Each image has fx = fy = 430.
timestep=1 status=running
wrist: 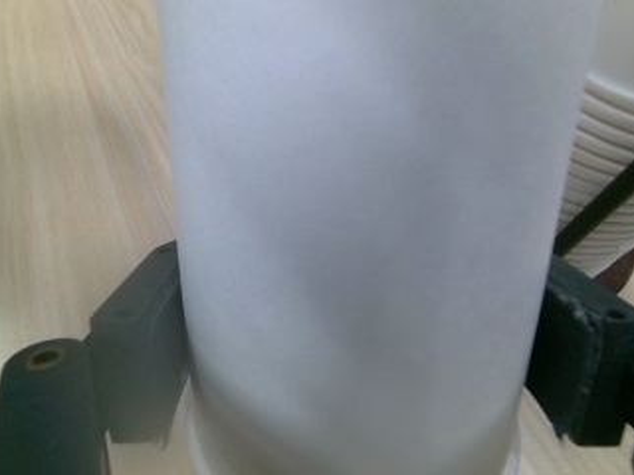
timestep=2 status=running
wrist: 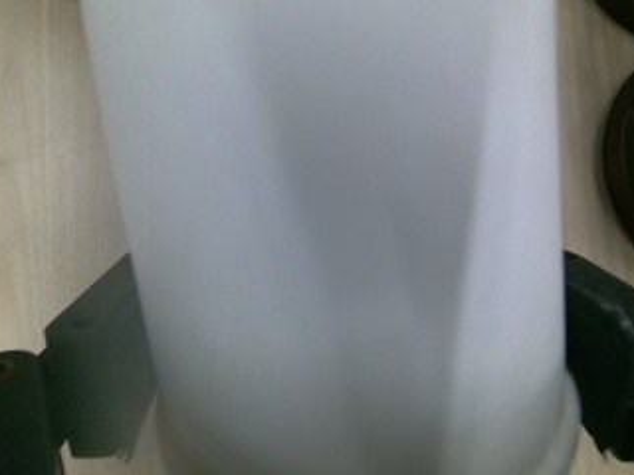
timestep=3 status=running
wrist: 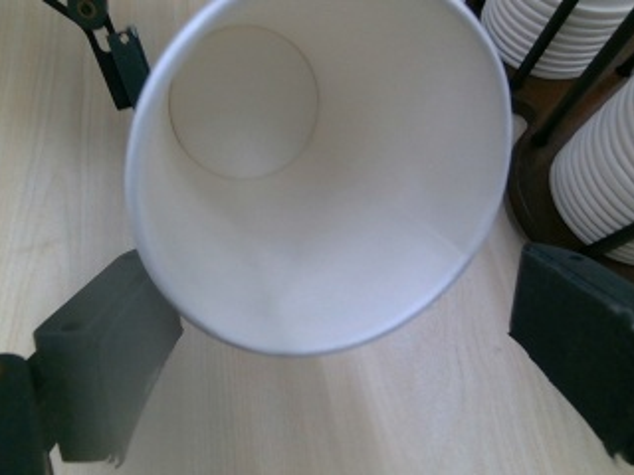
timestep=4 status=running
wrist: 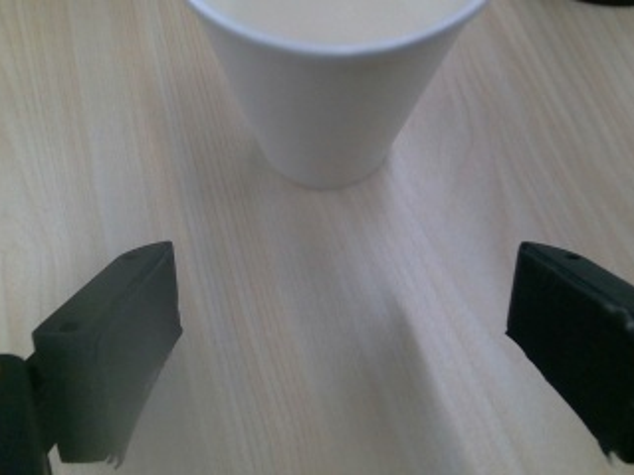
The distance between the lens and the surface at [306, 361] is 15.0 cm.
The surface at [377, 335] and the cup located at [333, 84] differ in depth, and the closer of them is the cup located at [333, 84].
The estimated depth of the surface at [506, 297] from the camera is 15.7 cm.
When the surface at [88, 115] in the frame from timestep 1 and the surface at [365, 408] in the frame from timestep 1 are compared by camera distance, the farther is the surface at [88, 115] in the frame from timestep 1.
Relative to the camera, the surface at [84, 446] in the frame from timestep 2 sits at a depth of 6.7 cm.
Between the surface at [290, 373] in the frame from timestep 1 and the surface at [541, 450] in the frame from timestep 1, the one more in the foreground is the surface at [290, 373] in the frame from timestep 1.
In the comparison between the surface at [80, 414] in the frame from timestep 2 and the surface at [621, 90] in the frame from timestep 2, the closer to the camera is the surface at [80, 414] in the frame from timestep 2.
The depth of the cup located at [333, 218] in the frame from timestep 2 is 5.7 cm.
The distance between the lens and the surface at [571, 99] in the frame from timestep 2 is 17.8 cm.
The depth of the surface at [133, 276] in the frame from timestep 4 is 8.0 cm.
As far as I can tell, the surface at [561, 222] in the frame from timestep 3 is 21.1 cm from the camera.
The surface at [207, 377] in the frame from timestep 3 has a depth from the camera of 19.1 cm.
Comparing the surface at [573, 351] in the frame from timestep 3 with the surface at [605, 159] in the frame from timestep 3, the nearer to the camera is the surface at [573, 351] in the frame from timestep 3.
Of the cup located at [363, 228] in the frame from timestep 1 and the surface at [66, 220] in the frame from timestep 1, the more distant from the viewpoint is the surface at [66, 220] in the frame from timestep 1.
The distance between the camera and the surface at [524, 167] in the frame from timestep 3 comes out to 22.4 cm.
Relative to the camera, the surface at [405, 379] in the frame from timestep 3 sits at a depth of 19.3 cm.
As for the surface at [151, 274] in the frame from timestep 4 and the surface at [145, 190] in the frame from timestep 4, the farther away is the surface at [145, 190] in the frame from timestep 4.
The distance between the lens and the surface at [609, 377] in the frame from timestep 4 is 7.1 cm.
